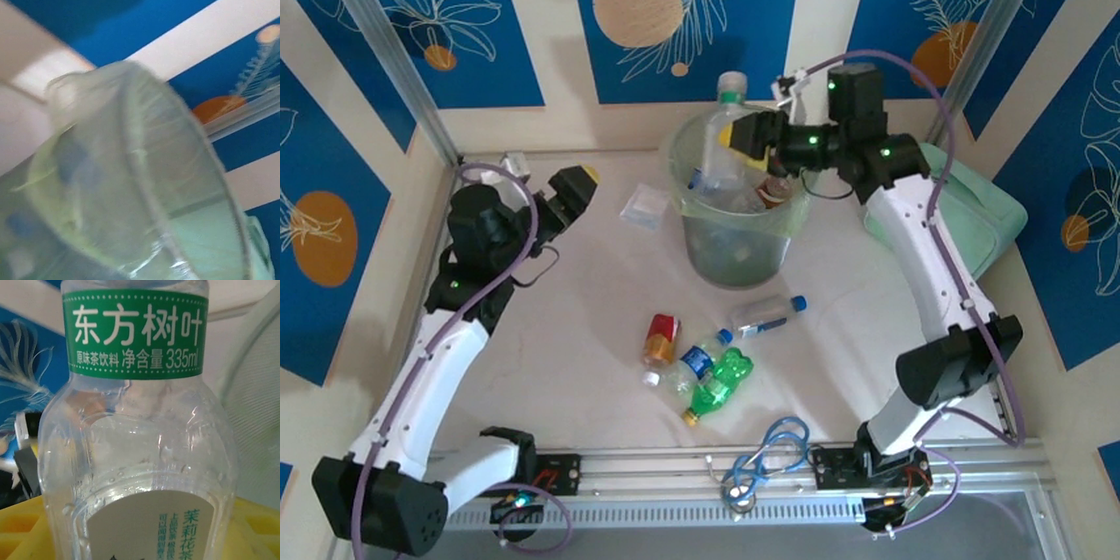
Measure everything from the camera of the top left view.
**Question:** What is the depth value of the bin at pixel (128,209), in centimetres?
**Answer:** That's 26.0 centimetres.

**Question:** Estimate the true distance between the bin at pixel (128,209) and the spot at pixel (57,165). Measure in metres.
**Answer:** They're about 0.093 metres apart.

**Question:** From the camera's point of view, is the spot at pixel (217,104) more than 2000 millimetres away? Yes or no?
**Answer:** no

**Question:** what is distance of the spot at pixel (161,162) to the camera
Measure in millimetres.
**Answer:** Approximately 503 millimetres.

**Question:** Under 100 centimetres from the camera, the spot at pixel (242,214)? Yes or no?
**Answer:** yes

